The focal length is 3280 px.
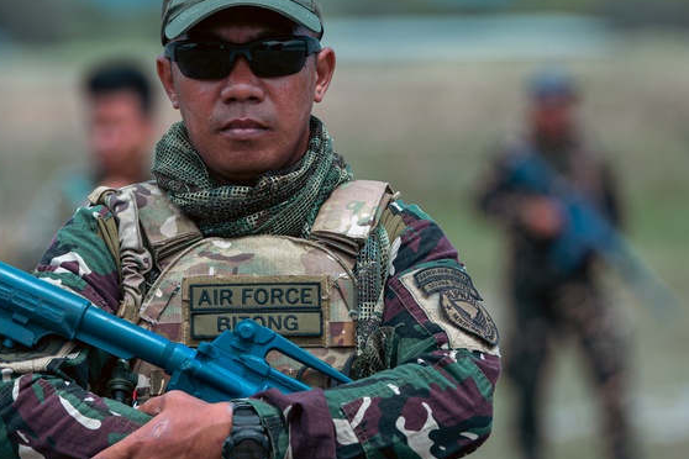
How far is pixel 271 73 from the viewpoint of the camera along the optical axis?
5.97m

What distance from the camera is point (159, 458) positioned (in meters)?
5.47

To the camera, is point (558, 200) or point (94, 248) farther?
point (558, 200)

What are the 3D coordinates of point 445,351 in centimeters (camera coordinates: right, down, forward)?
(18, 21, 576)

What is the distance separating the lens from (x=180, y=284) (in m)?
6.02

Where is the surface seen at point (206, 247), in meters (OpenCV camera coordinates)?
(-0.25, 0.03, 6.06)

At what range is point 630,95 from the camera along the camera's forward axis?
70403 mm

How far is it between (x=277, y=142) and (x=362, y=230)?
22 centimetres

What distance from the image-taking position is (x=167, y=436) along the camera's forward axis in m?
5.46

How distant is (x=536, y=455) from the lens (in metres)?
19.7

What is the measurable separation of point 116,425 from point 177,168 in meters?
0.69

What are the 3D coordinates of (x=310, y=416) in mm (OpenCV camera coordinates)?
(-57, 314, 5500)

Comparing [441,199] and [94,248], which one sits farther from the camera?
[441,199]

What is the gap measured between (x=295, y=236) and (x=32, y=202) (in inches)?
1680

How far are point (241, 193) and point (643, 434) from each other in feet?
52.6

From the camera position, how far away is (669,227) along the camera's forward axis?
44599mm

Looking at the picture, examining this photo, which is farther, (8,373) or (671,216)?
(671,216)

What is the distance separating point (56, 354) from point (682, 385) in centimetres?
2002

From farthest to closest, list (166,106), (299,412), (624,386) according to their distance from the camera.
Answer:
(166,106) > (624,386) > (299,412)

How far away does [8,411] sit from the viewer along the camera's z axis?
5.68m

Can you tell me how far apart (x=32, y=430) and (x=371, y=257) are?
0.76 meters

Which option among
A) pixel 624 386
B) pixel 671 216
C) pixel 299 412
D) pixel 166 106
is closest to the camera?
pixel 299 412

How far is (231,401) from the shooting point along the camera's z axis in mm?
5567
